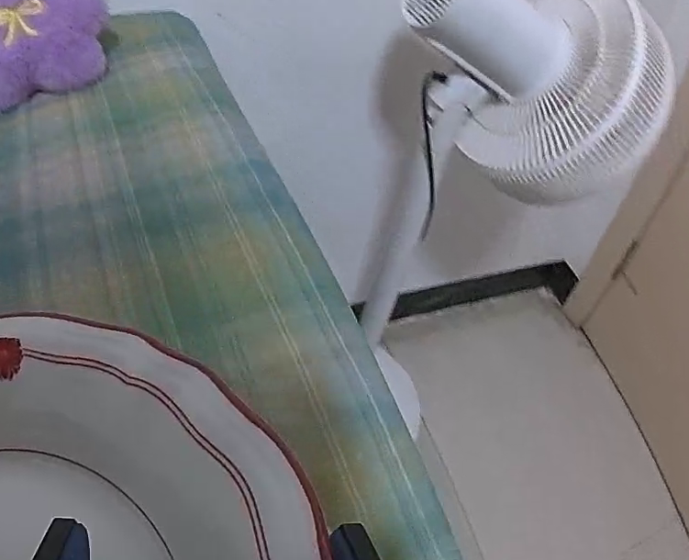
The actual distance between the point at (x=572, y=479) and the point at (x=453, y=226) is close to 54.6 cm.
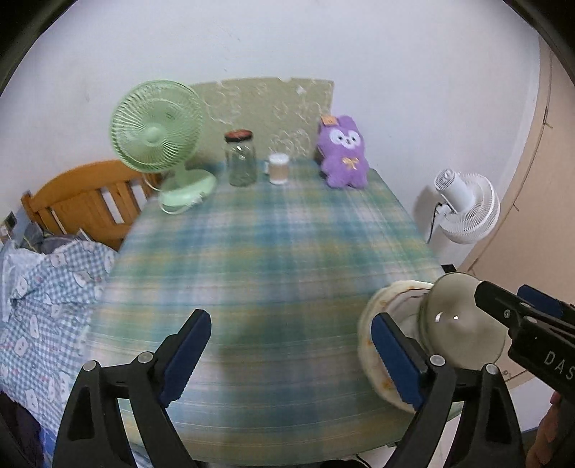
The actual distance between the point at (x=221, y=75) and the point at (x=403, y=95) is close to 54.8 cm.
